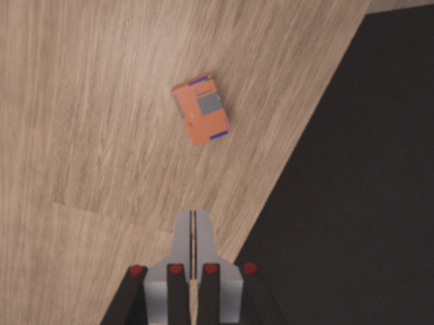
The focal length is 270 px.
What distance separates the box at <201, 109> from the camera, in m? 0.369 m
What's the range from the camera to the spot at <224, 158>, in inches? 17.8 in
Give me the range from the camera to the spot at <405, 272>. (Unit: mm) 581 mm
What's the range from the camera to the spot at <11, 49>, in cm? 36.2 cm
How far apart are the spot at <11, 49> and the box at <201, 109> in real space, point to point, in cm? 28.5 cm
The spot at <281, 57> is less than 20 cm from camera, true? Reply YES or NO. NO
